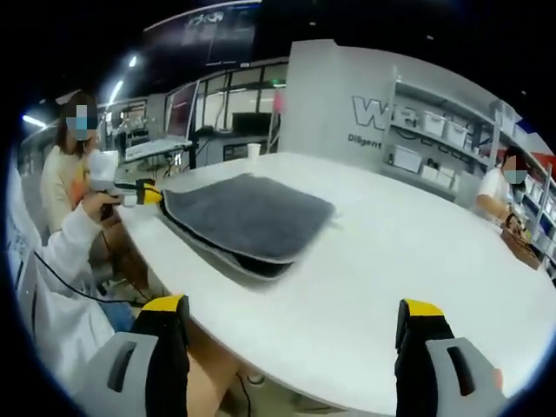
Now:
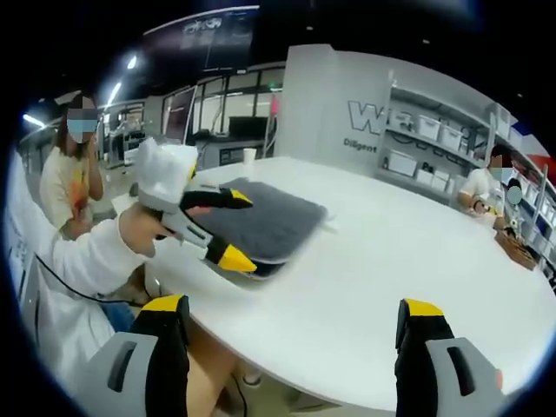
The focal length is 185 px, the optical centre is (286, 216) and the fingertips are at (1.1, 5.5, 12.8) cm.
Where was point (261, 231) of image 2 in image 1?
[267, 229]
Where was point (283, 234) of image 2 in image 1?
[289, 232]
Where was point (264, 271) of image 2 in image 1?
[271, 271]
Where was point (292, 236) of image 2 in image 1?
[298, 234]
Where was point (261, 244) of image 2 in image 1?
[267, 243]
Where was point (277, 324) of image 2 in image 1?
[283, 327]
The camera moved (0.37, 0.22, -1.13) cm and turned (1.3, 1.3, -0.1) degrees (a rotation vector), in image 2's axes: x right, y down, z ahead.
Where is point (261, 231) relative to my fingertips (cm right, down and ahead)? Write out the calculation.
Match in image 1: (267, 229)
Lens distortion: small
Corrected for the turn = (267, 229) rotated by (-1.3, -1.3, 0.1) degrees = (263, 233)
Parallax in x = 263 - 261 = 2 px, too small to triangulate
Depth ≈ 37.1 cm
Right of the camera = (x - centre x) * depth / focal length = (261 - 286) * 37.1 / 185 = -5.0 cm
Down from the camera = (y - centre y) * depth / focal length = (231 - 216) * 37.1 / 185 = 3.0 cm
Offset = (right, down, depth) - fingertips = (-5.0, 3.0, 37.1) - (1.1, 5.5, 12.8) = (-6.1, -2.5, 24.3) cm
If I closed now, would that point be between the fingertips? no
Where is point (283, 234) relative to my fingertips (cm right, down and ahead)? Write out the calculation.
Match in image 1: (289, 232)
Lens distortion: small
Corrected for the turn = (289, 232) rotated by (-1.3, -1.3, 0.1) degrees = (285, 236)
Parallax in x = 285 - 283 = 2 px, too small to triangulate
Depth ≈ 37.0 cm
Right of the camera = (x - centre x) * depth / focal length = (283 - 286) * 37.0 / 185 = -0.6 cm
Down from the camera = (y - centre y) * depth / focal length = (234 - 216) * 37.0 / 185 = 3.6 cm
Offset = (right, down, depth) - fingertips = (-0.6, 3.6, 37.0) - (1.1, 5.5, 12.8) = (-1.7, -1.9, 24.2) cm
If I closed now, would that point be between the fingertips? no
